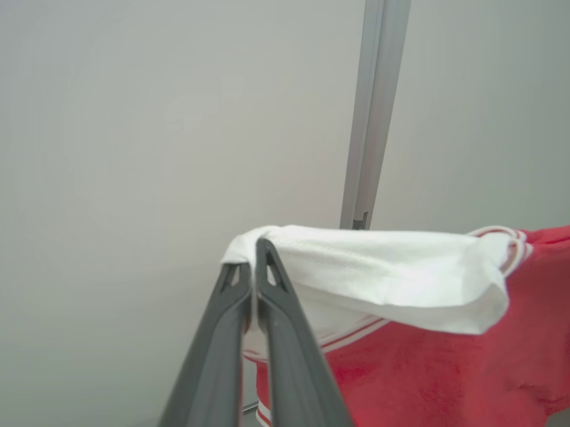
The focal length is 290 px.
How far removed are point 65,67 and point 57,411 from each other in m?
0.49

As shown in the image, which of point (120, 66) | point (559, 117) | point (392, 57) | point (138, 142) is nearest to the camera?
point (120, 66)

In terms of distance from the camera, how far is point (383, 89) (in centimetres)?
39.8

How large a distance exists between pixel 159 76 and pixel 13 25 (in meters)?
0.12

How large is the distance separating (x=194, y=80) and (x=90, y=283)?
0.28 metres

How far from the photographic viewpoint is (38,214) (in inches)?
11.31

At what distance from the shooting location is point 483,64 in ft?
1.44

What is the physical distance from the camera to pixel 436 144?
1.571 feet

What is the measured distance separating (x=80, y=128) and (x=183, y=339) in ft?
1.10

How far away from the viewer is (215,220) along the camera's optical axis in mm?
380

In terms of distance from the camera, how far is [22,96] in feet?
0.78

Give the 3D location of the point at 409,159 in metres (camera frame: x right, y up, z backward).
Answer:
(0.194, 0.085, -0.474)

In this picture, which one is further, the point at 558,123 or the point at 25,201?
the point at 558,123

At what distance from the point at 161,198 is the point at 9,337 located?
0.27m

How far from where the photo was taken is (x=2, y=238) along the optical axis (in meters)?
0.28

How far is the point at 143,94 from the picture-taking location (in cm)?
28.0

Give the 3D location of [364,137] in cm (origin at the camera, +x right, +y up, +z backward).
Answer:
(10.9, 10.6, -41.7)

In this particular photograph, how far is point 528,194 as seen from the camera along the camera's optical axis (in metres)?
0.62

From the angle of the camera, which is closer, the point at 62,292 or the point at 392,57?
the point at 62,292

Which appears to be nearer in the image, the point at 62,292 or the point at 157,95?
the point at 157,95

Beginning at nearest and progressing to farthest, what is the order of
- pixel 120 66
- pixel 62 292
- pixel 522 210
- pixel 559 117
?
1. pixel 120 66
2. pixel 62 292
3. pixel 559 117
4. pixel 522 210

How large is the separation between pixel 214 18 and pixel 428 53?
28.8 cm

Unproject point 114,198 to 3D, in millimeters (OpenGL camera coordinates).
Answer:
(-191, 17, -314)
